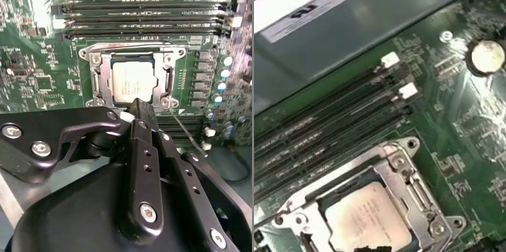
**Question:** Estimate the distance that separates the cpu at (369, 221) and the case at (361, 27). Report lengths in inches.
**Answer:** 4.4

**Question:** Find the depth of the cpu at (369, 221). Report lengths in inches.
**Answer:** 8.8

**Question:** Give me the depth of the case at (361, 27). Report lengths in inches.
**Answer:** 7.1

